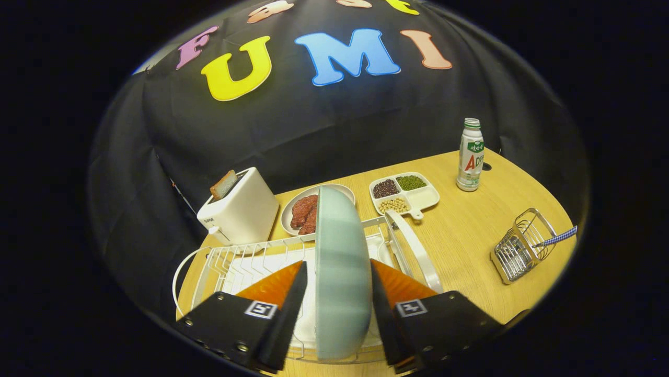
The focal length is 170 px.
farther from camera (the spot at pixel column 452, row 283 vs the spot at pixel column 278, row 135):
spot at pixel column 278, row 135
the spot at pixel column 232, row 181 distance from the spot at pixel column 275, row 104 (centimetres):
36.4
camera range to the spot at pixel column 362, row 195 (centimetres):
49.2
lens-to-spot at pixel column 275, row 104 distance (centimetres):
51.6
